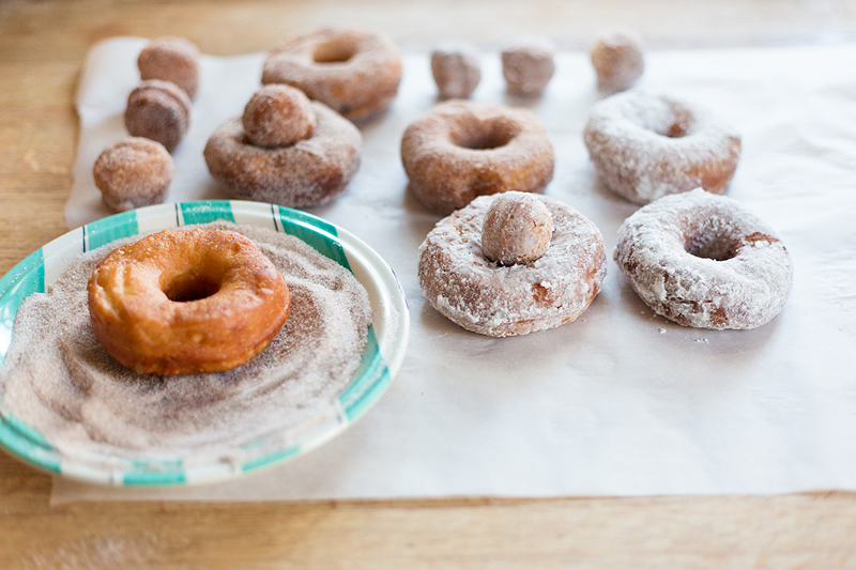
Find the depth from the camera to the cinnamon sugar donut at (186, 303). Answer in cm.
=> 39.2 cm.
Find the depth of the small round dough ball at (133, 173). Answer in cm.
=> 48.8 cm.
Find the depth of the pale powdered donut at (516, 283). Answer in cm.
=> 42.2 cm.
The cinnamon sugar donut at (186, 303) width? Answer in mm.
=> 81 mm.
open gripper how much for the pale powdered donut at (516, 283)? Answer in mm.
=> 83 mm.
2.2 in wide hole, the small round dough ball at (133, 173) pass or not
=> Yes.
